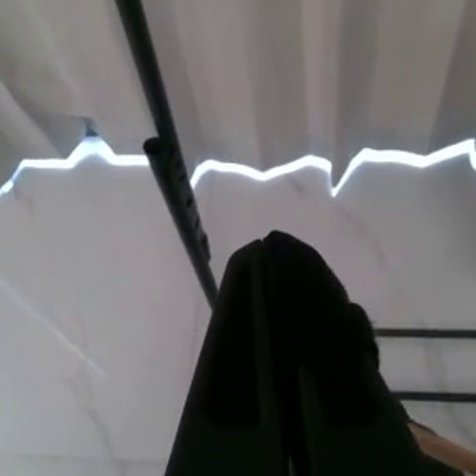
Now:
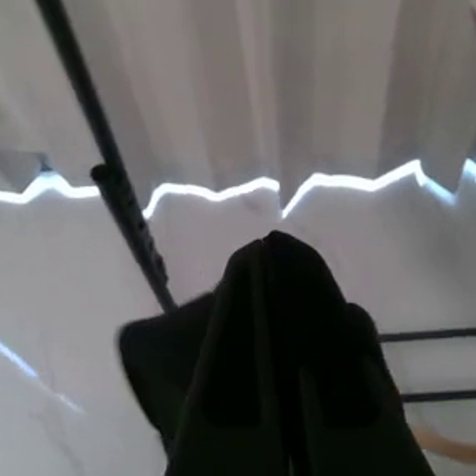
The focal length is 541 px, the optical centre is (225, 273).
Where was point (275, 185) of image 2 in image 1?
[324, 164]
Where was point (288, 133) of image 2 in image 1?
[341, 114]
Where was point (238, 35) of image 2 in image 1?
[299, 8]
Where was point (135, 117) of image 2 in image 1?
[185, 87]
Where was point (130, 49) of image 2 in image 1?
[186, 16]
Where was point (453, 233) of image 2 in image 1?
out of view
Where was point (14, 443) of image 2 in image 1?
[44, 406]
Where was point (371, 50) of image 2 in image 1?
[438, 32]
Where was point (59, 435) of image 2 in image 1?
[88, 402]
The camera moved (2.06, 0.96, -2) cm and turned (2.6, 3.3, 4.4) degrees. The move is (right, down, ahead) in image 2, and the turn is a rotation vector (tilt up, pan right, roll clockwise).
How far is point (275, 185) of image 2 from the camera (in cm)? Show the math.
Same point in image 1: (324, 164)
Lens distortion: small
Corrected for the turn = (324, 164) rotated by (-2.6, -3.3, -4.4) degrees = (284, 184)
Disparity in x = 284 - 275 = 9 px, too small to triangulate
Depth by eye ~ 150.0 cm
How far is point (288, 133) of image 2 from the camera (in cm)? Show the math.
Same point in image 1: (341, 114)
Lens distortion: small
Corrected for the turn = (341, 114) rotated by (-2.6, -3.3, -4.4) degrees = (296, 135)
Disparity in x = 296 - 288 = 8 px, too small to triangulate
Depth by eye ~ 144.7 cm
